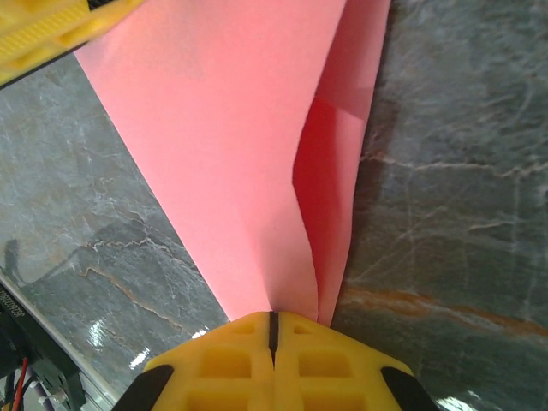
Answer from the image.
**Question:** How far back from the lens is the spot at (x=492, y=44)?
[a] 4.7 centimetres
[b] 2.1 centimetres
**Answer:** [a]

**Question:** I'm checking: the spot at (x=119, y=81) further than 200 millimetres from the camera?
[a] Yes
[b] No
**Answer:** [b]

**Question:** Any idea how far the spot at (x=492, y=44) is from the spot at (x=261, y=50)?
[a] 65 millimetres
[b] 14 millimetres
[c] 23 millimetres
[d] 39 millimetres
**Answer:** [d]

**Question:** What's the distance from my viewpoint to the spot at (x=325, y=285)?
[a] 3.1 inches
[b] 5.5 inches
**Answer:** [a]

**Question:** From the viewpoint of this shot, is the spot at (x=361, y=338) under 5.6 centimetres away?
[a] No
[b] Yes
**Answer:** [a]

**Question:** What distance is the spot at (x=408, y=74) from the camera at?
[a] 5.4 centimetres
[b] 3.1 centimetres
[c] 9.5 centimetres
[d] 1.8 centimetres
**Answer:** [a]

